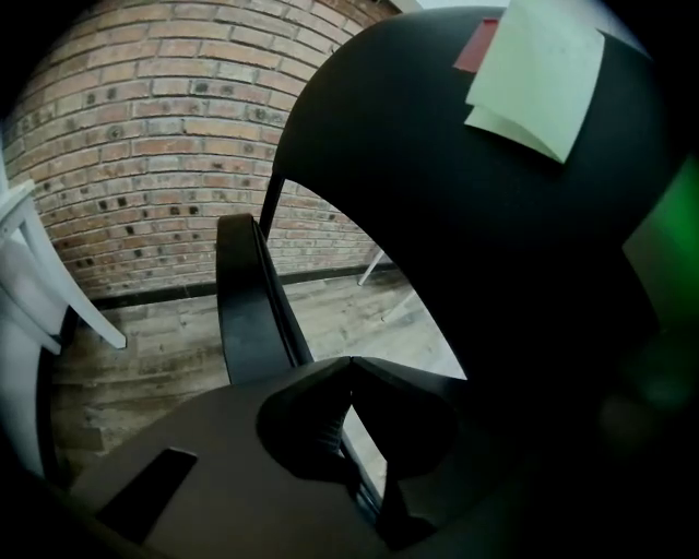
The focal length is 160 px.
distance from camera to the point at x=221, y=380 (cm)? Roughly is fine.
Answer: The depth is 53 centimetres.
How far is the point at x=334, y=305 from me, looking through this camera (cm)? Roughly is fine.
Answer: It's 107 centimetres away.
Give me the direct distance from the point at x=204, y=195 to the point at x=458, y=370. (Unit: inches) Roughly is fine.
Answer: Just about 75 inches.
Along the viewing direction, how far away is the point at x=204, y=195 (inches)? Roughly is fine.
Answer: I'd estimate 17 inches.
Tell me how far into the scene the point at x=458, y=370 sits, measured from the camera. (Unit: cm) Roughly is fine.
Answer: Approximately 113 centimetres.
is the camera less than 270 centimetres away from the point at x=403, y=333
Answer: Yep
